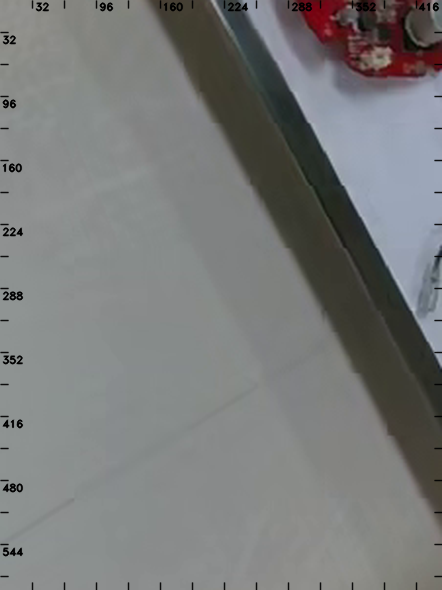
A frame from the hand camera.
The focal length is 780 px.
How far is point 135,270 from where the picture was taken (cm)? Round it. 29 centimeters
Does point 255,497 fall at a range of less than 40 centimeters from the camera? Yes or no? yes
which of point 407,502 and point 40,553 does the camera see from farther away point 407,502
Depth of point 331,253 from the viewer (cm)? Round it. 32 centimeters
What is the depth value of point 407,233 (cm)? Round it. 34 centimeters
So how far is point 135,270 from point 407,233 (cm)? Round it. 12 centimeters
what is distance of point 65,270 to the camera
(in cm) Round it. 28 centimeters
